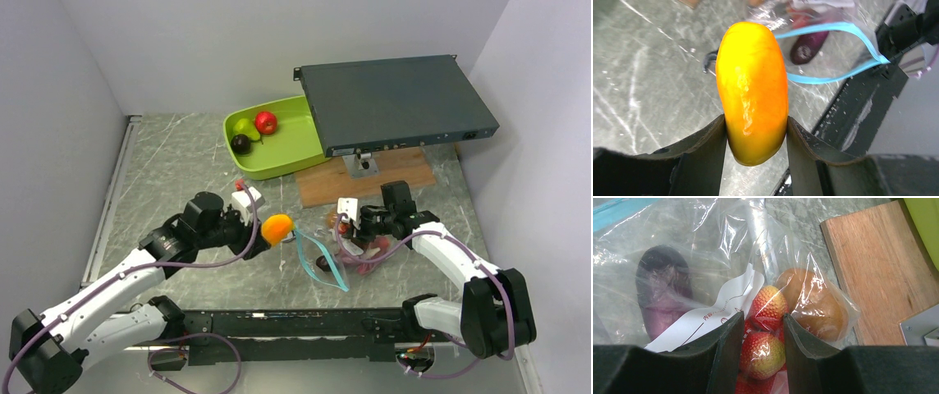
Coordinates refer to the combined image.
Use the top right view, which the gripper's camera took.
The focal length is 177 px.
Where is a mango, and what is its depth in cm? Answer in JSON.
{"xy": [753, 85], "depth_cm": 11.8}
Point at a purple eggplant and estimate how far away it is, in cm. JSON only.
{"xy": [808, 43], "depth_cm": 29.9}
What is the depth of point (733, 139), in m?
0.125
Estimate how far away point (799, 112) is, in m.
0.331
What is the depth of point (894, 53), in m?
0.392
